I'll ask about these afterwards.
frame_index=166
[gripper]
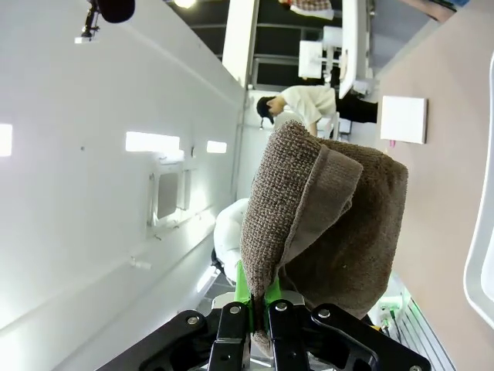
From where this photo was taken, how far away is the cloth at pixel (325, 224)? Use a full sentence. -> The cloth at pixel (325, 224) is at a depth of 0.4 ft.
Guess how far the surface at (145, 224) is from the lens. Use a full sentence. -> The surface at (145, 224) lies at roughly 8.9 ft from the camera.
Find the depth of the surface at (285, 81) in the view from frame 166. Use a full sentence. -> The surface at (285, 81) in the view from frame 166 appears at a camera distance of 17.9 ft.
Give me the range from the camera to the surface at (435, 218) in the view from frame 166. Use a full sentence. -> Relative to the camera, the surface at (435, 218) in the view from frame 166 sits at a depth of 1.6 ft.
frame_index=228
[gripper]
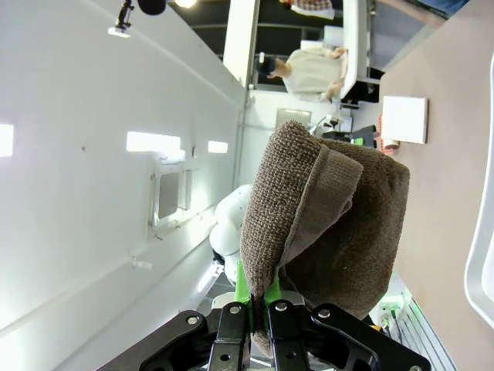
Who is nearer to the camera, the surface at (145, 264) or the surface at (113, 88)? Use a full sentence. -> Of the surface at (145, 264) and the surface at (113, 88), the one in front from the camera's view is the surface at (113, 88).
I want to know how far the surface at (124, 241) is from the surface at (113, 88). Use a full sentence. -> The Euclidean distance from the surface at (124, 241) to the surface at (113, 88) measures 4.4 ft.
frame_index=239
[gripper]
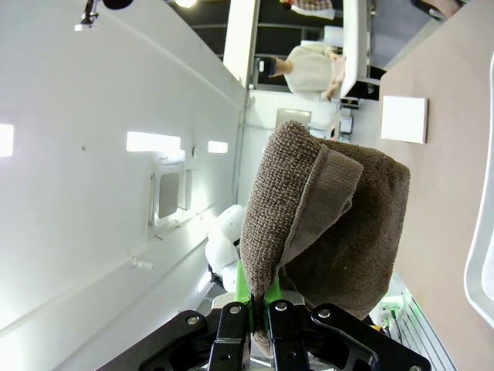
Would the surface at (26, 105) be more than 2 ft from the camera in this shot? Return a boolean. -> true
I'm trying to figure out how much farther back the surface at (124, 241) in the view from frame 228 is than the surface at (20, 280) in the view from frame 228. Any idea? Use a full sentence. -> The front-to-back separation from the surface at (20, 280) in the view from frame 228 back to the surface at (124, 241) in the view from frame 228 is 3.7 ft.
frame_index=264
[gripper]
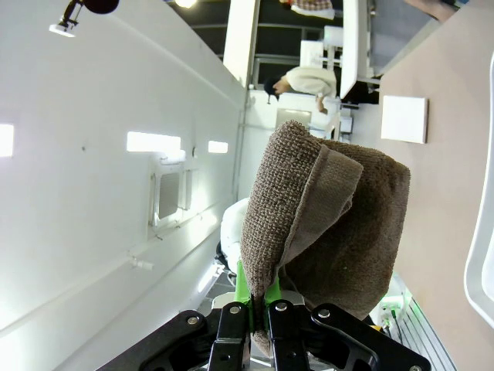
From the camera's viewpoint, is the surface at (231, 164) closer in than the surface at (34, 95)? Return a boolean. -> false
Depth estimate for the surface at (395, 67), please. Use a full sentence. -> The camera sees the surface at (395, 67) at a depth of 2.5 ft.
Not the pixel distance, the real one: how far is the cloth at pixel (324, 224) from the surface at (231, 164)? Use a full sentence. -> Between the cloth at pixel (324, 224) and the surface at (231, 164), the distance is 16.6 ft.
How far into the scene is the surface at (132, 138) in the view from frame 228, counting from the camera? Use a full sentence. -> The surface at (132, 138) in the view from frame 228 sits 7.8 ft from the camera.
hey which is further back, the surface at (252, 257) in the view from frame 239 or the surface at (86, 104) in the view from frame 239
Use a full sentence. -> Of the surface at (252, 257) in the view from frame 239 and the surface at (86, 104) in the view from frame 239, the more remote from the camera is the surface at (86, 104) in the view from frame 239.
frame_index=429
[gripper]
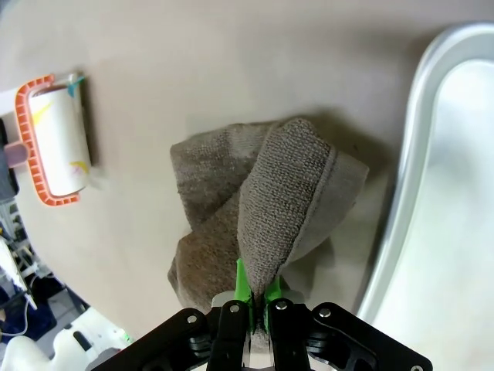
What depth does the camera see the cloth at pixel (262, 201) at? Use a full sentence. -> Judging by eye, the cloth at pixel (262, 201) is 0.4 ft from the camera.
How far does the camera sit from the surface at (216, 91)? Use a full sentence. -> The camera sees the surface at (216, 91) at a depth of 0.6 ft.
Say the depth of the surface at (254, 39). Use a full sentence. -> The camera depth at the surface at (254, 39) is 0.5 ft.
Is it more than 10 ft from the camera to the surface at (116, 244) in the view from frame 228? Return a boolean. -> false
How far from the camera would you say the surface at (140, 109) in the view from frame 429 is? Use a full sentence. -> The surface at (140, 109) in the view from frame 429 lies at roughly 0.7 ft from the camera.
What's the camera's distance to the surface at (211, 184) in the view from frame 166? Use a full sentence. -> Looking through the camera, the surface at (211, 184) in the view from frame 166 is about 14.5 ft away.
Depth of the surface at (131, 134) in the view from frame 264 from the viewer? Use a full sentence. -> From where the picture was taken, the surface at (131, 134) in the view from frame 264 is about 7.7 ft away.
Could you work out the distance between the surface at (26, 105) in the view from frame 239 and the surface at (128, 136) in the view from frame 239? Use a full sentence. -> The real-world distance between the surface at (26, 105) in the view from frame 239 and the surface at (128, 136) in the view from frame 239 is approximately 3.6 ft.
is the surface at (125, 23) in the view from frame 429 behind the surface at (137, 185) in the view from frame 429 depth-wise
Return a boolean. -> false
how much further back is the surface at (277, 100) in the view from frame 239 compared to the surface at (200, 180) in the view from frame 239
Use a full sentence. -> Depth-wise, the surface at (277, 100) in the view from frame 239 exceeds the surface at (200, 180) in the view from frame 239 by 5.1 ft.
